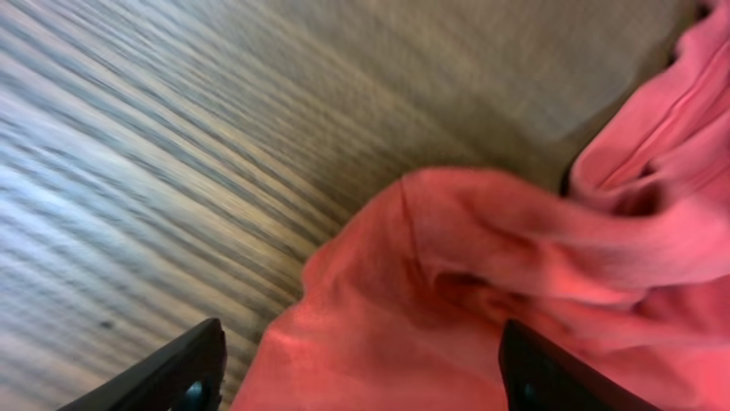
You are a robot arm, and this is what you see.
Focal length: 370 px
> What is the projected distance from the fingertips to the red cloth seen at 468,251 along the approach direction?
2.8cm.
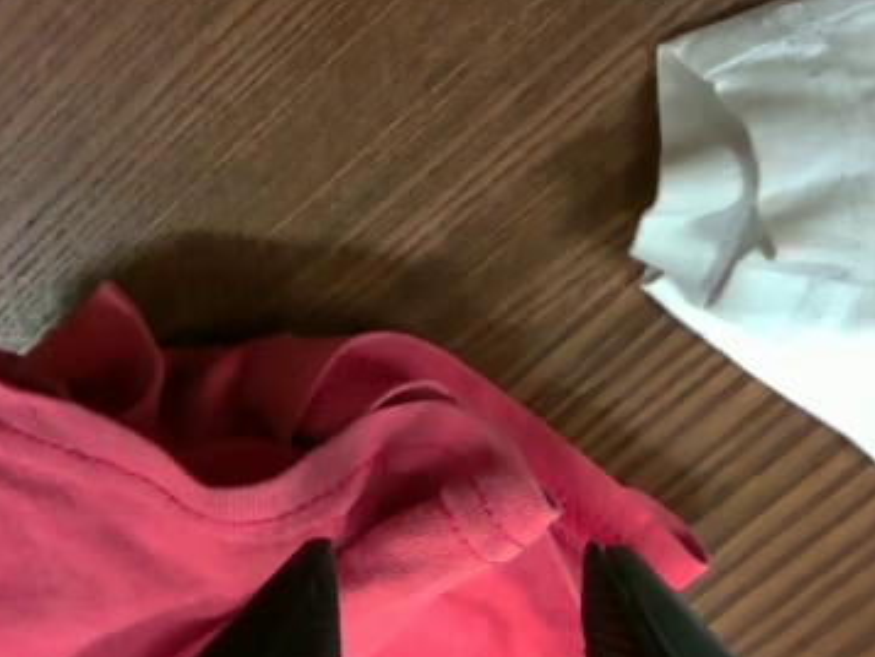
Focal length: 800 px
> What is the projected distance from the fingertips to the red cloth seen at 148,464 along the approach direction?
3.3cm.
